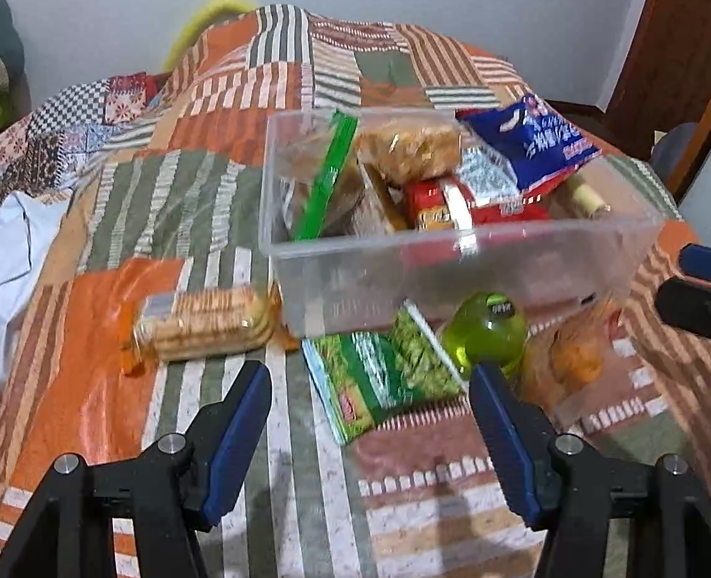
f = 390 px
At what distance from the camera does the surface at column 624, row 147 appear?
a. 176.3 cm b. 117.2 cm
a.
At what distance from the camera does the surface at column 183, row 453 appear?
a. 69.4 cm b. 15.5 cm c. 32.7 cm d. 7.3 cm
d.
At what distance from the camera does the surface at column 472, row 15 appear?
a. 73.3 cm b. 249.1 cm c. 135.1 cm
c.
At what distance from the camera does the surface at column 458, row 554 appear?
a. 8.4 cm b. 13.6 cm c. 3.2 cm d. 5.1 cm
b.
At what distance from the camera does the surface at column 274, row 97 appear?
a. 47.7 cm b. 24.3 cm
a.
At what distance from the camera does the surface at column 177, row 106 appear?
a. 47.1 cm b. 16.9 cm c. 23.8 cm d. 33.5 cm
a.
